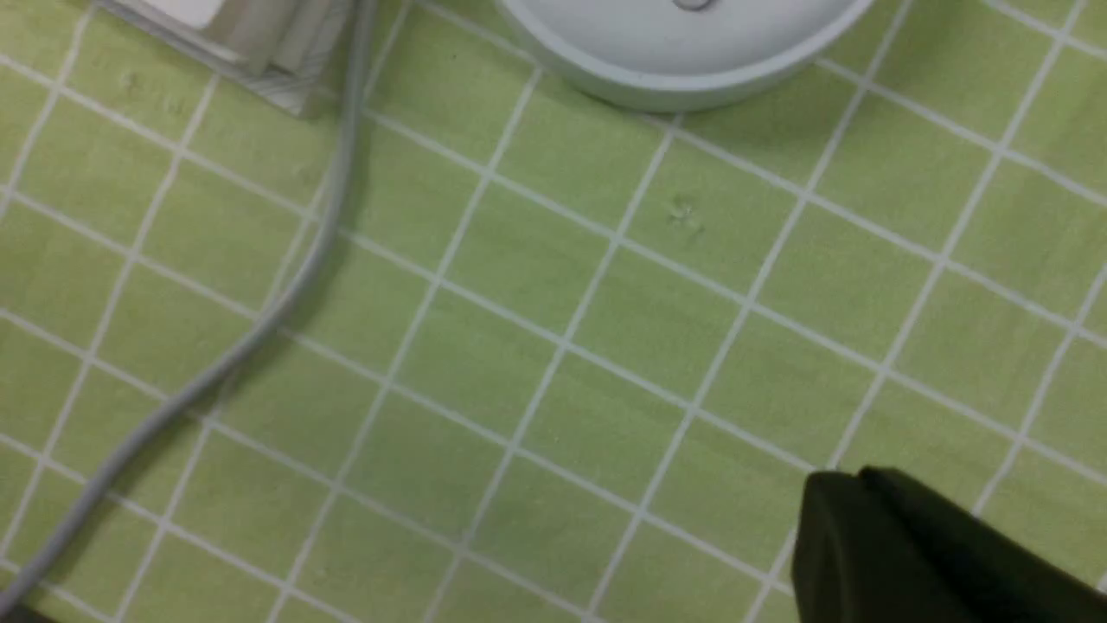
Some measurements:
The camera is 0.259 m above the work surface.
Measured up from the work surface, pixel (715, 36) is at 0.031 m.
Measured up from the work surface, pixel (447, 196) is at 0.000 m.
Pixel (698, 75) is 0.028 m above the work surface.
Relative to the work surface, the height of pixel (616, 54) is 0.030 m.
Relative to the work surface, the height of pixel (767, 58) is 0.028 m.
